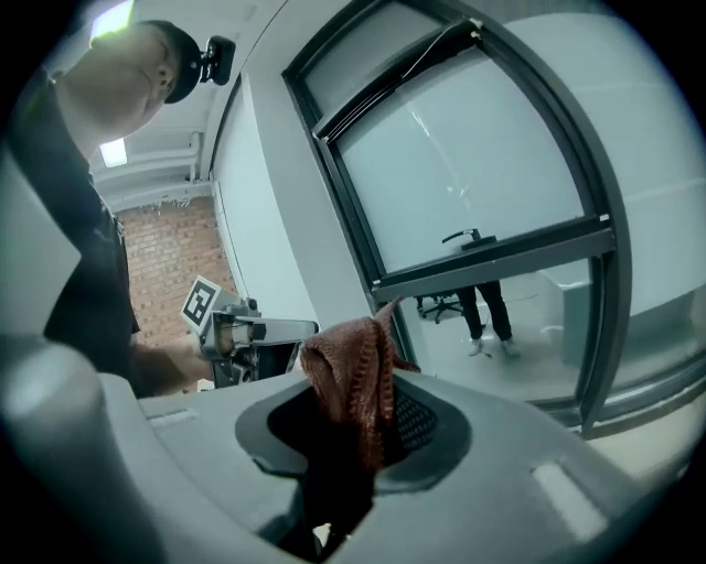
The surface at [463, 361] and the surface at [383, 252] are 55.7 inches apart.
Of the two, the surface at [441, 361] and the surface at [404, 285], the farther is the surface at [441, 361].
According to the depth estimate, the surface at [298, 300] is 24.5 inches from the camera.
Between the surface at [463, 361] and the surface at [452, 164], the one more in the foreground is the surface at [452, 164].
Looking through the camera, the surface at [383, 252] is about 29.7 inches away.
